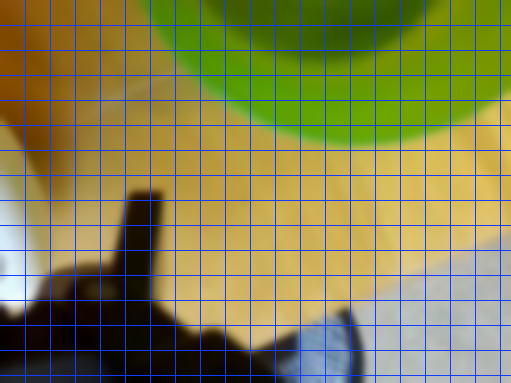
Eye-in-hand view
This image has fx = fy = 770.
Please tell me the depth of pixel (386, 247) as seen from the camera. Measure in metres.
0.253 m from the camera.

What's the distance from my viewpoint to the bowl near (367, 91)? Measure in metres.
The camera is 0.228 m from the bowl near (367, 91).

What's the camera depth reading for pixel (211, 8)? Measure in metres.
About 0.222 m from the camera.

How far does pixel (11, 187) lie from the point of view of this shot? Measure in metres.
It's 0.190 m away.

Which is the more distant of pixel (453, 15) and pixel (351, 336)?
It would be pixel (351, 336).

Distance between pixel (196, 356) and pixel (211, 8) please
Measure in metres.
I get 0.147 m.

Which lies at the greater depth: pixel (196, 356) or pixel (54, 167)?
Pixel (54, 167) lies farther out.

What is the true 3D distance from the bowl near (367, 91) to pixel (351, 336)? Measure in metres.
Roughly 0.424 m in a straight line.

